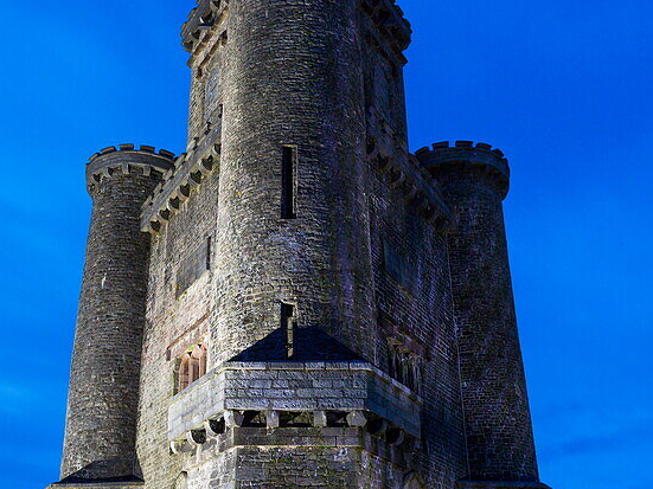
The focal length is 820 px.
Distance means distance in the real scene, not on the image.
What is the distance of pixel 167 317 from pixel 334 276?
9.39 metres

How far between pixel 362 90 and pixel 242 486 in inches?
530

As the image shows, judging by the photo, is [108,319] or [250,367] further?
[108,319]

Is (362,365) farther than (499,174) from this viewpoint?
No

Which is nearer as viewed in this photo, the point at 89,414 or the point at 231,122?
the point at 231,122

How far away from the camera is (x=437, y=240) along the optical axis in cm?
3181

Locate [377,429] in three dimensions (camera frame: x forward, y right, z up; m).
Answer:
(18.38, 1.15, -4.19)

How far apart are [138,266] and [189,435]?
44.6ft

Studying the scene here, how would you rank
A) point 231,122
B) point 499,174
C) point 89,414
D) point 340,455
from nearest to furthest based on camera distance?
1. point 340,455
2. point 231,122
3. point 89,414
4. point 499,174

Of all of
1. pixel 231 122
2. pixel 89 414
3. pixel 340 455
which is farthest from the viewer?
pixel 89 414

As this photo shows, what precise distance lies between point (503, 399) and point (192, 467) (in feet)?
47.7

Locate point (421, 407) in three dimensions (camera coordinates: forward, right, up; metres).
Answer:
(25.92, 3.01, -5.21)

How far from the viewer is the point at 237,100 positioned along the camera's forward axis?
2428 cm

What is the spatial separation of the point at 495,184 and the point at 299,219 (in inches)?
587

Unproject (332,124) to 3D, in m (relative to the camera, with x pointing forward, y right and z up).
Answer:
(23.42, 0.16, 3.38)

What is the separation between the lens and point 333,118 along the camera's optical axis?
23.6m

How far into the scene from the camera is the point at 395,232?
2747 cm

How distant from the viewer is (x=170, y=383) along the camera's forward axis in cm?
2664

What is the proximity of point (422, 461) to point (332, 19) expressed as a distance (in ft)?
45.0

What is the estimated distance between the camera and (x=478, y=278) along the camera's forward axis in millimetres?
31953

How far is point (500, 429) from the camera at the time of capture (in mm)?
29372

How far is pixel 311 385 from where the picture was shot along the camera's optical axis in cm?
1799

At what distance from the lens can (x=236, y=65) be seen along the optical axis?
2493 centimetres
